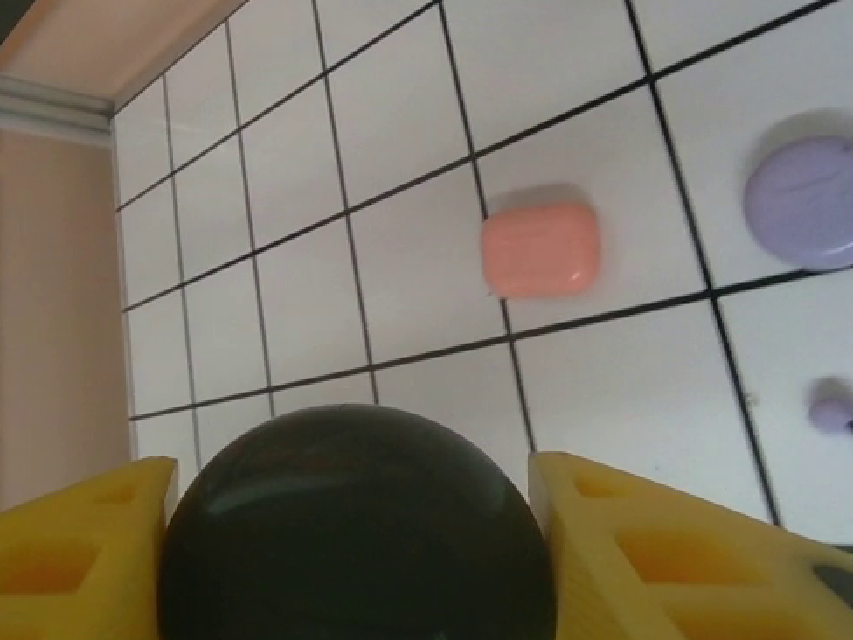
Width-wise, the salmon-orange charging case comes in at 5.6 cm.
